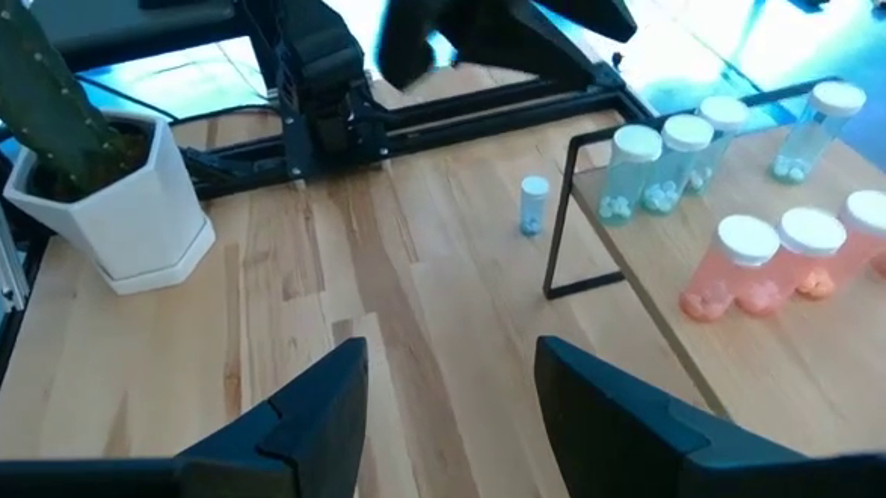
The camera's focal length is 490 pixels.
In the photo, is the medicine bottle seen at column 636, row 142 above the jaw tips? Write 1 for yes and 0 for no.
1
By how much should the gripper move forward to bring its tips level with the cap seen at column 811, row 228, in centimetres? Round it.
13 centimetres
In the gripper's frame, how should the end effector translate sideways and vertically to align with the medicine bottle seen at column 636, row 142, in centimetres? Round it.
12 centimetres right; 3 centimetres up
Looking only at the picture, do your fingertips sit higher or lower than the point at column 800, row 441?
higher
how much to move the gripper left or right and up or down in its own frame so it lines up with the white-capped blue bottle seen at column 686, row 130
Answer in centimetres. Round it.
15 centimetres right; 3 centimetres up
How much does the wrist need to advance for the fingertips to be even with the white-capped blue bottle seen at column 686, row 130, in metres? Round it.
0.20 metres
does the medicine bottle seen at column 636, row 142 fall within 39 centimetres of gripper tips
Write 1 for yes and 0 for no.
1
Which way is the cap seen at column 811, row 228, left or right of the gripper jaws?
right
